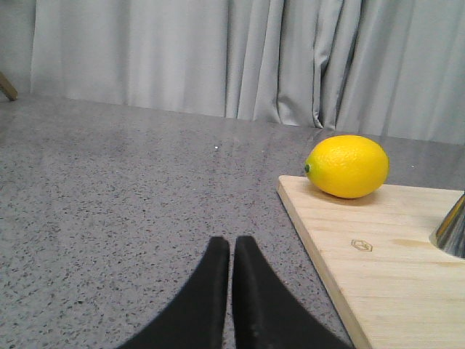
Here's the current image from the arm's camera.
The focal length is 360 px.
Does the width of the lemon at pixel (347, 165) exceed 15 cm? nope
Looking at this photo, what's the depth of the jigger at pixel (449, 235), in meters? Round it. 0.31 m
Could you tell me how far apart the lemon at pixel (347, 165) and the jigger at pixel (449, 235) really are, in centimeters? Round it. 10 cm
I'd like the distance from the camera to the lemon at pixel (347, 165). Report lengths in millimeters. 349 mm
